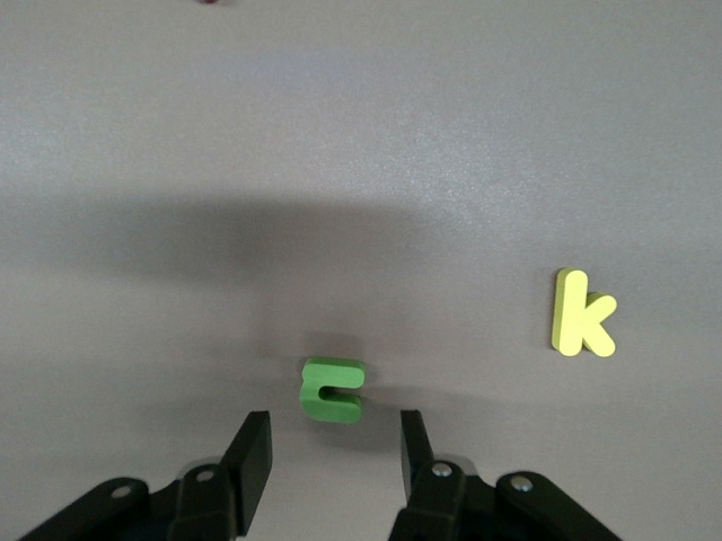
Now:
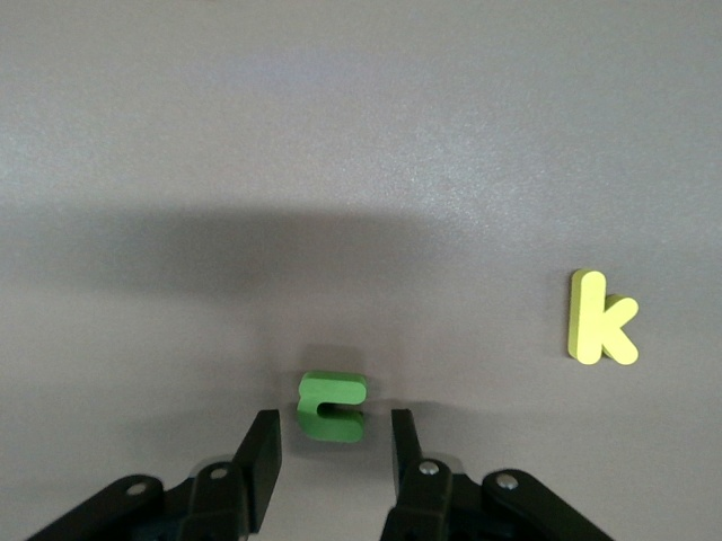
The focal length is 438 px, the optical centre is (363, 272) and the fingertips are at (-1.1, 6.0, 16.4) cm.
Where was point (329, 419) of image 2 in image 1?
[329, 401]
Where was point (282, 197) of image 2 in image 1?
[290, 195]
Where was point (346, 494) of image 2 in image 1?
[344, 471]
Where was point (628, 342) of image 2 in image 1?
[607, 336]
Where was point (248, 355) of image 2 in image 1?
[255, 340]
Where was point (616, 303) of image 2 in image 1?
[597, 300]
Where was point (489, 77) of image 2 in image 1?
[486, 87]
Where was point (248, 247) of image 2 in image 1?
[257, 240]
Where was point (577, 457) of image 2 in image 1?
[557, 441]
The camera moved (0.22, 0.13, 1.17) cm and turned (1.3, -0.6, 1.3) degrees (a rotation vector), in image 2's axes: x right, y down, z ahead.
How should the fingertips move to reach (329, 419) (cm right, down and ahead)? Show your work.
Match in image 1: (329, 401)
Lens distortion: small
With the camera's turn undone = (329, 401) rotated by (-1.3, 0.6, -1.3) degrees = (336, 412)
Disparity in x = 336 - 329 = 7 px, too small to triangulate
Depth by eye: about 15.5 cm
Right of the camera = (x - centre x) * depth / focal length = (329 - 363) * 15.5 / 438 = -1.2 cm
Down from the camera = (y - centre y) * depth / focal length = (419 - 272) * 15.5 / 438 = 5.2 cm
Offset = (right, down, depth) - fingertips = (-1.2, 5.2, 15.5) - (-1.1, 6.0, 16.4) = (-0.1, -0.8, -0.9) cm
Is that point where the fingertips would close? yes
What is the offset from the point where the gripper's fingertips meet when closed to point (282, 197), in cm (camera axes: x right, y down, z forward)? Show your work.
Match in image 1: (290, 195)
Lens distortion: small
With the camera's turn undone = (290, 195) rotated by (-1.3, 0.6, -1.3) degrees = (293, 207)
Disparity in x = 293 - 282 = 11 px
Pixels from centre = 293 - 363 = -70 px
Depth = (focal length * move right - pixels from centre * move ahead) / disparity = (438 * 0.22 - (-70) * 1.17) / 11 = (96.36 - (-81.9)) / 11 = 178.26 / 11 = 16.2 cm
Right of the camera = (x - centre x) * depth / focal length = (282 - 363) * 16.2 / 438 = -3.0 cm
Down from the camera = (y - centre y) * depth / focal length = (197 - 272) * 16.2 / 438 = -2.8 cm
Offset = (right, down, depth) - fingertips = (-3.0, -2.8, 16.2) - (-1.1, 6.0, 16.4) = (-1.9, -8.8, -0.2) cm
Is that point where the fingertips would close? no
